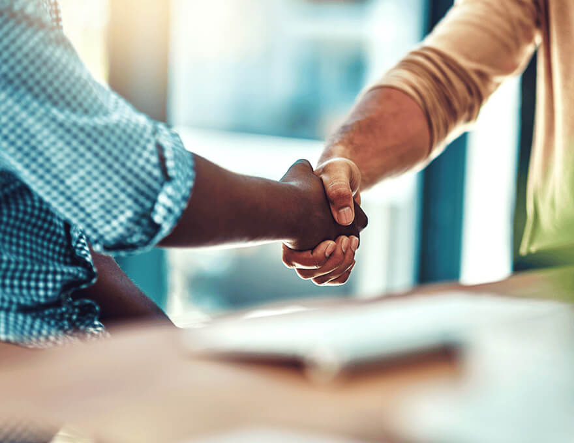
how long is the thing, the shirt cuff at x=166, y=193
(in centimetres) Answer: 13.5cm
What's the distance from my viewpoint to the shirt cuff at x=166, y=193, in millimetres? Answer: 972mm
